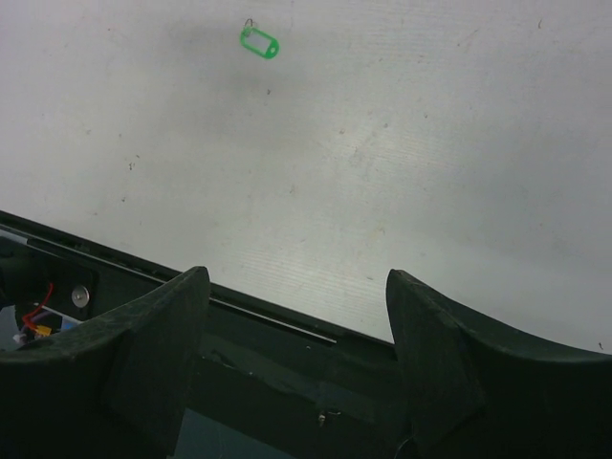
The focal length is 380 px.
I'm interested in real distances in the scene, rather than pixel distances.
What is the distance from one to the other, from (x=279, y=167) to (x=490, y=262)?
0.743 ft

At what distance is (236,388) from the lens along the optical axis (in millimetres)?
431

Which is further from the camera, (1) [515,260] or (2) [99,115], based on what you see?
(2) [99,115]

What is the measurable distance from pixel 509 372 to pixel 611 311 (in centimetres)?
33.7

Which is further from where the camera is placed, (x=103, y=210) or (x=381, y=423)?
(x=103, y=210)

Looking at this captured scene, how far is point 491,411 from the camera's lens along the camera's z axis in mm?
69

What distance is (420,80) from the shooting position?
1.162 feet

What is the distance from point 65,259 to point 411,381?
0.521 m

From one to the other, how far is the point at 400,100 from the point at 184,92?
0.249m

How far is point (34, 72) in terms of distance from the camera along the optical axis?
0.516 metres

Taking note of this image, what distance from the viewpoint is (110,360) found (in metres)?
0.072

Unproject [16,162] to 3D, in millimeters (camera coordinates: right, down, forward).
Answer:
(-413, -95, 534)

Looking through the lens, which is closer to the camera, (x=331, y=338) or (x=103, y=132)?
(x=331, y=338)

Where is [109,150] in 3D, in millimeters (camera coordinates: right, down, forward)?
(-249, -100, 479)

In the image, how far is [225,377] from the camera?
1.429 ft

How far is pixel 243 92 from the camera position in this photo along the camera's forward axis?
415 mm

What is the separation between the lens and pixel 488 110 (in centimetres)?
33.7

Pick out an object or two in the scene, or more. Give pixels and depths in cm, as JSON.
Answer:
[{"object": "green oval tag", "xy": [259, 43], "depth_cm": 40.7}, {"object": "dark rail", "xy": [288, 335], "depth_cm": 40.8}]
